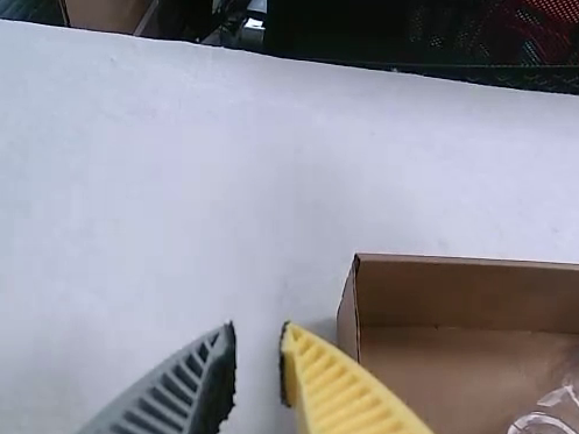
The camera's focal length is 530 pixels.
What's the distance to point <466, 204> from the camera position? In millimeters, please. It's roughly 299mm from the lens.
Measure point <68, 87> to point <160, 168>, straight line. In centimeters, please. Looks like 8cm.
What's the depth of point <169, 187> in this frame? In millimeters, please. The camera is 273mm from point <169, 187>.
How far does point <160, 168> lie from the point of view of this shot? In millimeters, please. It's about 278mm away.
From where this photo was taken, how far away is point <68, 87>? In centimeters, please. Its depth is about 30cm.
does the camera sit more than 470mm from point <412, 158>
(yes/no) no
